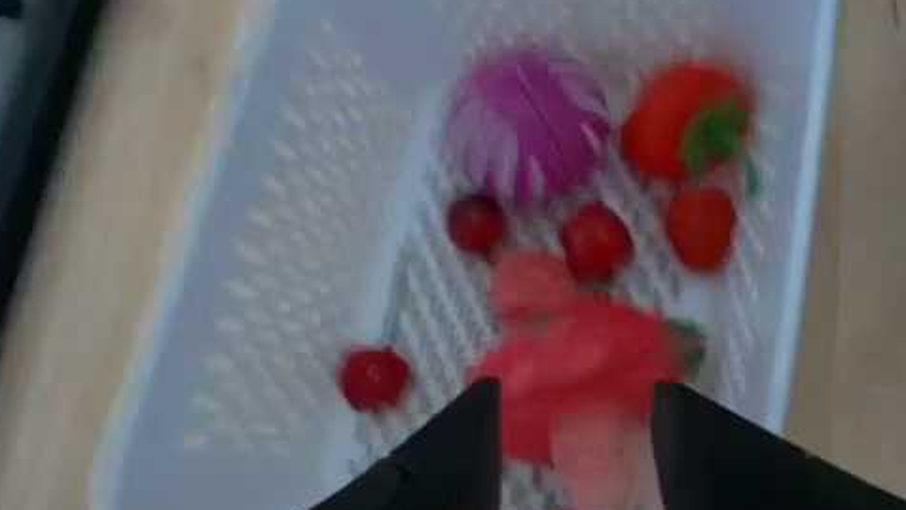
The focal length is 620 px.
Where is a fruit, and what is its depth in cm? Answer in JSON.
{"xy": [596, 236], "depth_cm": 20.1}
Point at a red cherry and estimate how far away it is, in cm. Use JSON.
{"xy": [376, 374], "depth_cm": 21.3}
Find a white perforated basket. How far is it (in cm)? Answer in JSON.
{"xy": [237, 438], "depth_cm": 19.8}
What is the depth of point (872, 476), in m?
0.189
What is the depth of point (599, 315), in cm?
17.4
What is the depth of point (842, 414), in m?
0.195
